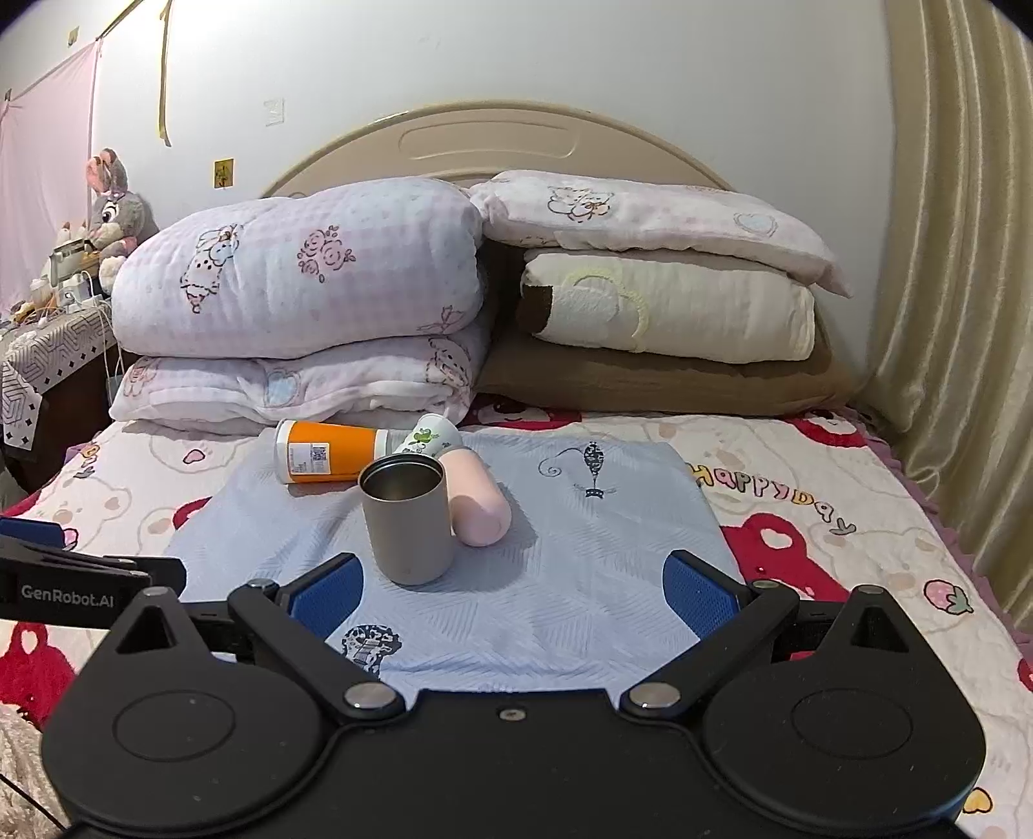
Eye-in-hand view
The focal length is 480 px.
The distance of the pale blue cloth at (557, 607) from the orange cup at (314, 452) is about 32.7 centimeters.
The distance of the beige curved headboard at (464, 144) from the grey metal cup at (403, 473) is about 88.3 centimeters.
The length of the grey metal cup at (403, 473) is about 12.1 centimeters.
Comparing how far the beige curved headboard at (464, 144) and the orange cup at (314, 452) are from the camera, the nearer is the orange cup.
